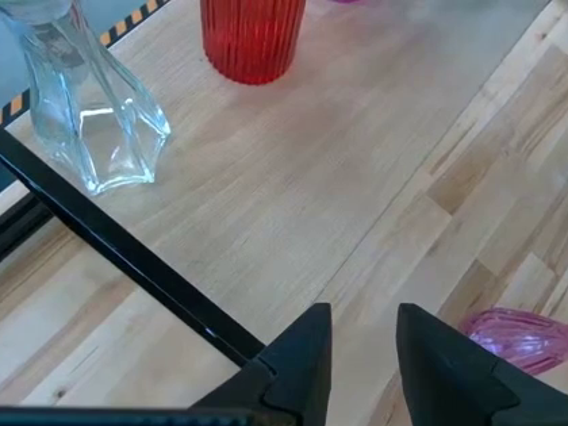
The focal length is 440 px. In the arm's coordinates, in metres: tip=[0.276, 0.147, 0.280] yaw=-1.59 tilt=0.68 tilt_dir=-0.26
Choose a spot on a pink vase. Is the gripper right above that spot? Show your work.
Pink vase: pixel (524, 337)
Spot straight below the gripper: (280, 368)
Offset right in the image ≈ 0.190 m
Offset up in the image ≈ 0.023 m
Image right, in the arm's axes = (cos(yaw), sin(yaw)) = (cos(-1.59), sin(-1.59)) = (-0.019, -1.000)
Image up, in the arm's axes = (-sin(yaw), cos(yaw)) = (1.000, -0.019)
Move = offset right × image right + offset up × image up = 0.190 × (-0.019, -1.000) + 0.023 × (1.000, -0.019) = (0.019, -0.190) m
New position = tip + move = (0.276, 0.147) + (0.019, -0.190) = (0.295, -0.043) m
Length of the move = √(0.019² + (-0.190)²) = 0.191 m
Lined up (within 0.02 m)? 0.191 ≥ 0.02, so no
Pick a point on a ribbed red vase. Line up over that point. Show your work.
Ribbed red vase: pixel (250, 27)
Spot straight below the gripper: (280, 368)
Offset right in the image ≈ -0.038 m
Offset up in the image ≈ 0.174 m
Image right, in the arm's axes = (cos(yaw), sin(yaw)) = (cos(-1.59), sin(-1.59)) = (-0.019, -1.000)
Image up, in the arm's axes = (-sin(yaw), cos(yaw)) = (1.000, -0.019)
Move = offset right × image right + offset up × image up = -0.038 × (-0.019, -1.000) + 0.174 × (1.000, -0.019) = (0.175, 0.035) m
New position = tip + move = (0.276, 0.147) + (0.175, 0.035) = (0.451, 0.182) m
Length of the move = √(0.175² + 0.035²) = 0.178 m
Lined up before the move (within 0.02 m)? 0.178 ≥ 0.02, so no
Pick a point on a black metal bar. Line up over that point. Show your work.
Black metal bar: pixel (71, 204)
Spot straight below the gripper: (280, 368)
Offset right in the image ≈ -0.119 m
Offset up in the image ≈ 0.070 m
Image right, in the arm's axes = (cos(yaw), sin(yaw)) = (cos(-1.59), sin(-1.59)) = (-0.019, -1.000)
Image up, in the arm's axes = (-sin(yaw), cos(yaw)) = (1.000, -0.019)
Move = offset right × image right + offset up × image up = -0.119 × (-0.019, -1.000) + 0.070 × (1.000, -0.019) = (0.072, 0.118) m
New position = tip + move = (0.276, 0.147) + (0.072, 0.118) = (0.348, 0.265) m
Length of the move = √(0.072² + 0.118²) = 0.138 m
Lined up before the move (within 0.02 m)? 0.138 ≥ 0.02, so no
